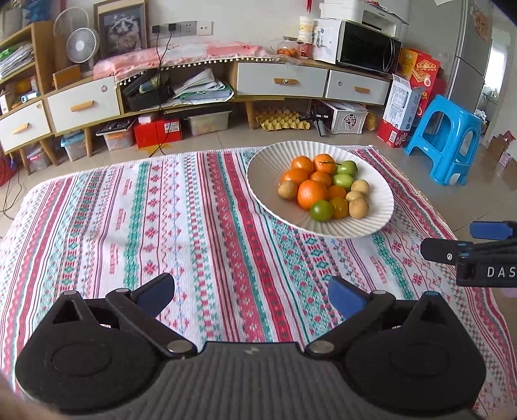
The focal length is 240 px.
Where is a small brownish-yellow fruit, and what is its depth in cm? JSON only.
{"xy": [288, 188], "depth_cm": 30.6}
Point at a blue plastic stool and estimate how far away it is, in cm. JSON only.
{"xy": [449, 146], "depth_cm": 92.2}
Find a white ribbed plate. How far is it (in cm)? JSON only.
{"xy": [268, 165], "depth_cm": 35.2}
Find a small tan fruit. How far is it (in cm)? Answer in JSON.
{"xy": [359, 185], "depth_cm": 31.5}
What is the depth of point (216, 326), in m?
0.209
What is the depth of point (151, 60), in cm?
80.5
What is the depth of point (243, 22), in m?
0.972
